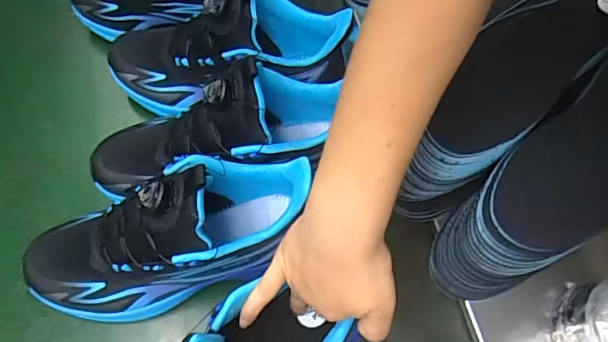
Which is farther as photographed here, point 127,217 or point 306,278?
point 127,217

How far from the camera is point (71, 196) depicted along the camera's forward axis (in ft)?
1.652

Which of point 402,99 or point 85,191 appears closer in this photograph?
point 402,99

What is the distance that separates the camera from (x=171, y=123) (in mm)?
453

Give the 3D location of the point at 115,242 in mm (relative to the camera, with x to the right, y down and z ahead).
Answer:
(-148, 56, 388)

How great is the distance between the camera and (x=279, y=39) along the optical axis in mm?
515

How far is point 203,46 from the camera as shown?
18.33 inches

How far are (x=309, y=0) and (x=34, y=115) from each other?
1.145 feet

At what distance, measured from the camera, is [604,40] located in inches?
16.21

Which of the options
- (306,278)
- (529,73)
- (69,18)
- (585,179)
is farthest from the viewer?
(69,18)

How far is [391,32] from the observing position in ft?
0.832

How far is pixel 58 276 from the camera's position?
1.338 ft

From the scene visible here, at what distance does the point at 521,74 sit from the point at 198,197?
29.8 centimetres

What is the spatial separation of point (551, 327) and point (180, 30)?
43.2 cm

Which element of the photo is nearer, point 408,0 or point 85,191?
point 408,0

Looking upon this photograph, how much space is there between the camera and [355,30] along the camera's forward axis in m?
0.446

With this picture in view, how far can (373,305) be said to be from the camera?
0.309 m

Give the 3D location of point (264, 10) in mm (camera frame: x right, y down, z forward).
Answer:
(-39, -157, 486)

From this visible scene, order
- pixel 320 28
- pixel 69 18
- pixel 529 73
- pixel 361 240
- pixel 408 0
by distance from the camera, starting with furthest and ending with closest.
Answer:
pixel 69 18
pixel 320 28
pixel 529 73
pixel 361 240
pixel 408 0

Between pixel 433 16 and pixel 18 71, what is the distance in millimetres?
497

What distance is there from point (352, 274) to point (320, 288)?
30mm

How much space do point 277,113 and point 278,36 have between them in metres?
0.086

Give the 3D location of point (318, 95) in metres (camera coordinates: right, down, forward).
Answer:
(0.013, -0.069, 0.449)
